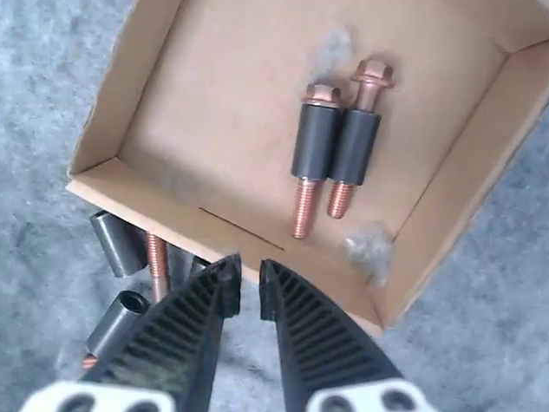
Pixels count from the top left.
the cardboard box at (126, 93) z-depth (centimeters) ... 18.1
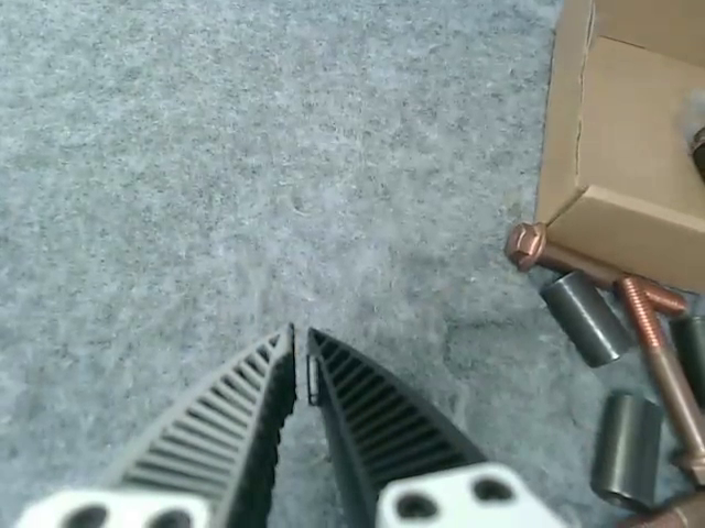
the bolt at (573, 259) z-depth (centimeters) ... 19.8
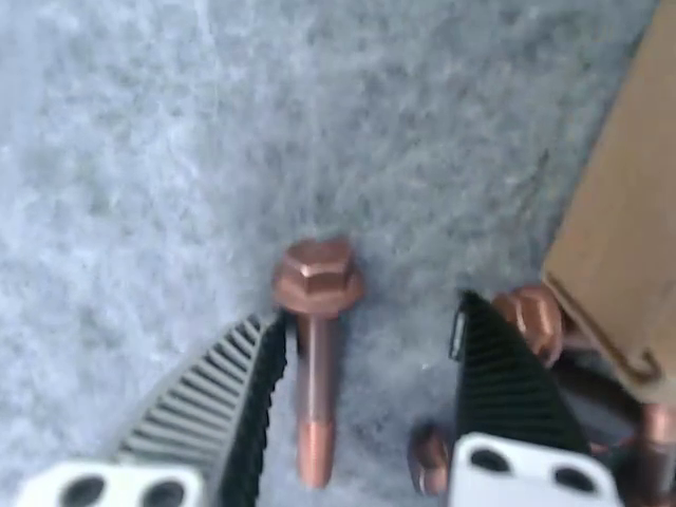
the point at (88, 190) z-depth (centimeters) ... 10.3
